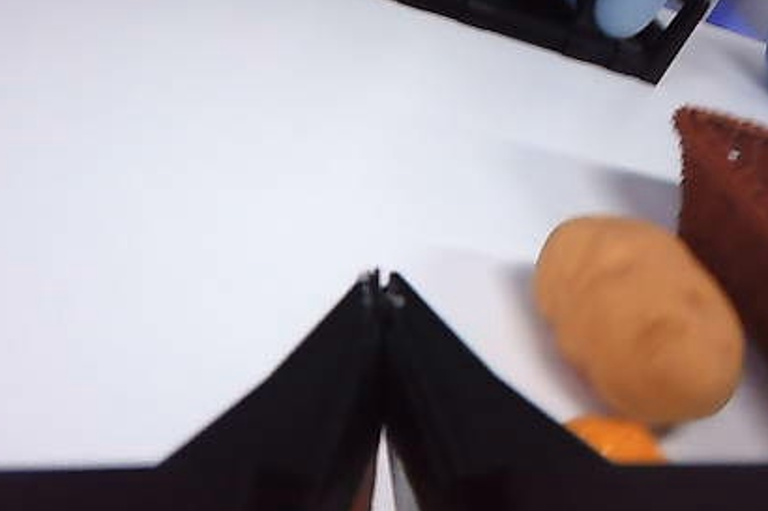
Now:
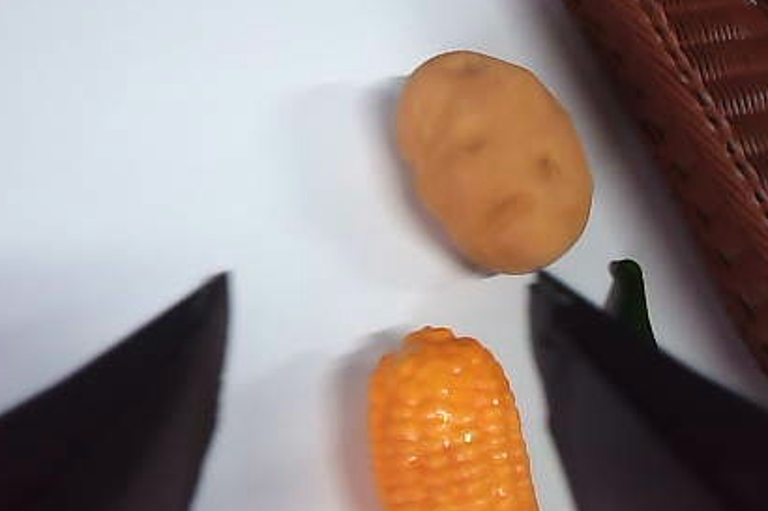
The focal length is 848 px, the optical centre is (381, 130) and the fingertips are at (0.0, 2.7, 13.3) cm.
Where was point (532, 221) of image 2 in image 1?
[686, 345]
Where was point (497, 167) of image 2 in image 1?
[647, 285]
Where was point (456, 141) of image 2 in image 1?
[602, 267]
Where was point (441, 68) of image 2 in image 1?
[583, 220]
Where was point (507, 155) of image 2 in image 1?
[656, 279]
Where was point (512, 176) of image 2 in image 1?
[662, 298]
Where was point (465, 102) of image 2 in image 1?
[610, 234]
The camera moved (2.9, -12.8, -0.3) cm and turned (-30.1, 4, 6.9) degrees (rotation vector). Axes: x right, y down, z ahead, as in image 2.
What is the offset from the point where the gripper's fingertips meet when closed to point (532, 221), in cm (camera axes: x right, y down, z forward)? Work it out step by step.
Same point in image 1: (686, 345)
Lens distortion: small
Corrected for the turn = (686, 345) rotated by (30.1, -4, -6.9) degrees = (621, -145)
Parallax in y = -145 - 221 = -366 px
Pixels from centre = -145 - 130 = -275 px
Depth = (focal length · move down - pixels from centre · move ahead) / parallax = (848 · (-12.8) - (-275) · (-0.3)) / (-366) = (-10854.4 - 82.5) / (-366) = -10936.9 / (-366) = 29.9 cm
Right of the camera = (x - centre x) · depth / focal length = (532 - 381) · 29.9 / 848 = 5.3 cm
Down from the camera = (y - centre y) · depth / focal length = (221 - 130) · 29.9 / 848 = 3.2 cm
Offset = (right, down, depth) - fingertips = (5.3, 3.2, 29.9) - (0.0, 2.7, 13.3) = (5.3, 0.5, 16.6) cm
Is that point where the fingertips would close? no
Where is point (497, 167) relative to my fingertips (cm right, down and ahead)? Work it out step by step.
Same point in image 1: (647, 285)
Lens distortion: small
Corrected for the turn = (647, 285) rotated by (30.1, -4, -6.9) degrees = (584, -204)
Parallax in y = -204 - 167 = -371 px
Pixels from centre = -204 - 130 = -334 px
Depth = (focal length · move down - pixels from centre · move ahead) / parallax = (848 · (-12.8) - (-334) · (-0.3)) / (-371) = (-10854.4 - 100.2) / (-371) = -10954.6 / (-371) = 29.5 cm
Right of the camera = (x - centre x) · depth / focal length = (497 - 381) · 29.5 / 848 = 4.0 cm
Down from the camera = (y - centre y) · depth / focal length = (167 - 130) · 29.5 / 848 = 1.3 cm
Offset = (right, down, depth) - fingertips = (4.0, 1.3, 29.5) - (0.0, 2.7, 13.3) = (4.0, -1.4, 16.2) cm
Is that point where the fingertips would close? no
